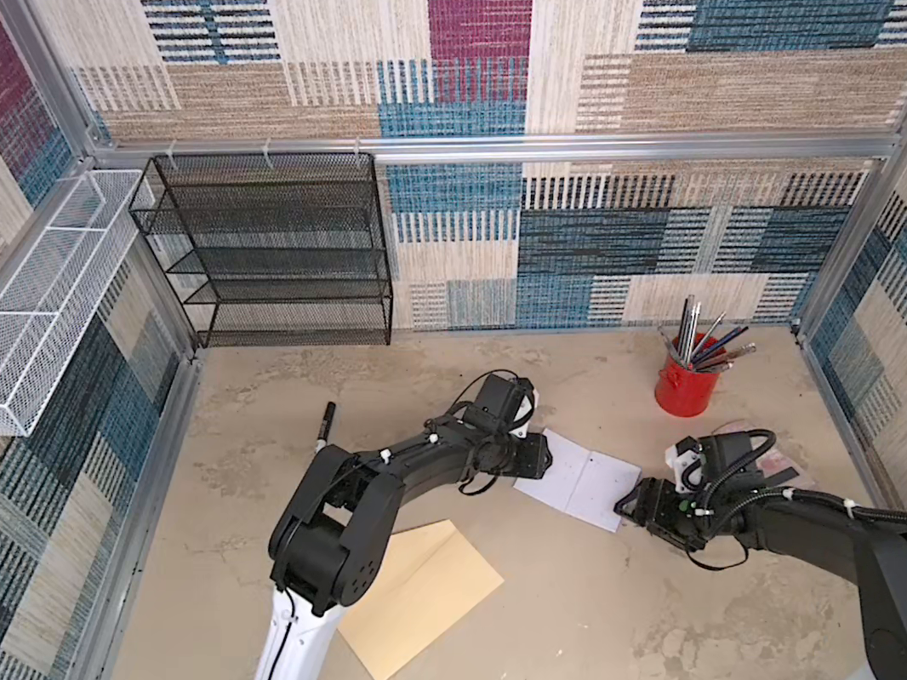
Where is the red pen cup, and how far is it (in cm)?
(682, 389), 106.6 cm
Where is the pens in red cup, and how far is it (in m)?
(702, 348), 1.069 m
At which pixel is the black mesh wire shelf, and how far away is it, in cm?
(253, 242), 110.9 cm
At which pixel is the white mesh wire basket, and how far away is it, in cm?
(3, 377), 71.6 cm
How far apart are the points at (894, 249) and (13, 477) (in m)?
1.28
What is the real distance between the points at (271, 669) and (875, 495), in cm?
96.1
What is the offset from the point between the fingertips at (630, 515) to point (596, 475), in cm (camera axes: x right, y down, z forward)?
-3.8, -5.0, 7.3
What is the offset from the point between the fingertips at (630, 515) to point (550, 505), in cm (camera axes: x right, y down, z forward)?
-11.6, -0.8, 3.7
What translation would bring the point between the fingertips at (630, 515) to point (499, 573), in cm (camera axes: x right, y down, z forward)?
-19.6, 7.5, -3.9
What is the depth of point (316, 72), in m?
0.88
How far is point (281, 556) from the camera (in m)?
0.60
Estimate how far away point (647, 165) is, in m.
1.01
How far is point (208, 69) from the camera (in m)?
0.87
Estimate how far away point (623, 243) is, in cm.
112.4
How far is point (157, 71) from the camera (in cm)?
87.1
